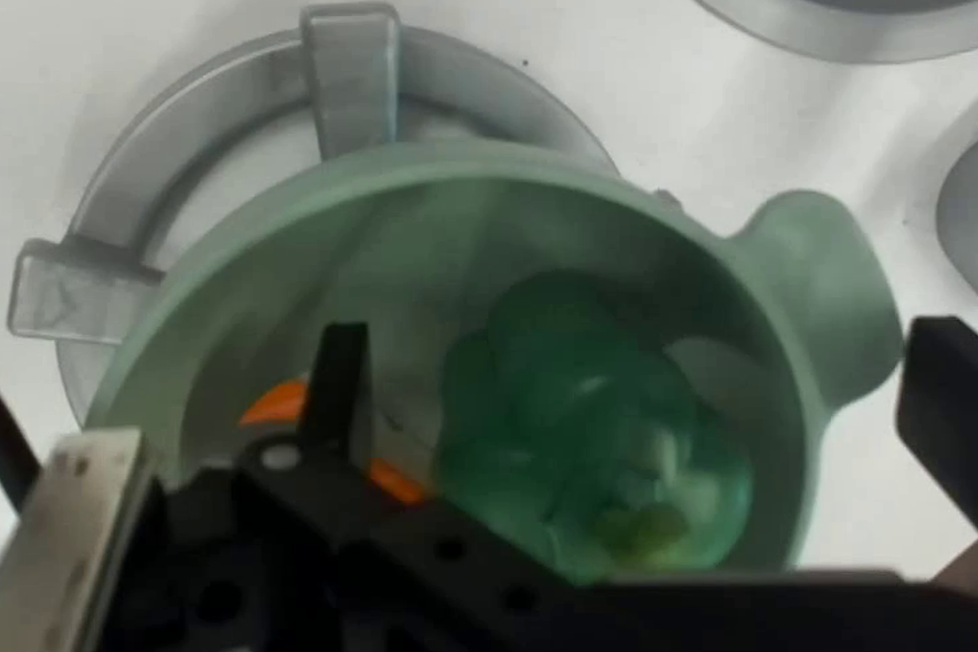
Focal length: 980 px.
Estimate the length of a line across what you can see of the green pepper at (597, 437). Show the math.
Real size ≈ 5.9 cm
Endpoints: (456, 343), (742, 534)
Size in the image = sqrt((742 - 456)^2 + (534 - 343)^2) = 344 px
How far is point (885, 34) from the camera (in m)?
0.214
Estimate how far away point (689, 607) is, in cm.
9.2
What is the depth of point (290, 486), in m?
0.108
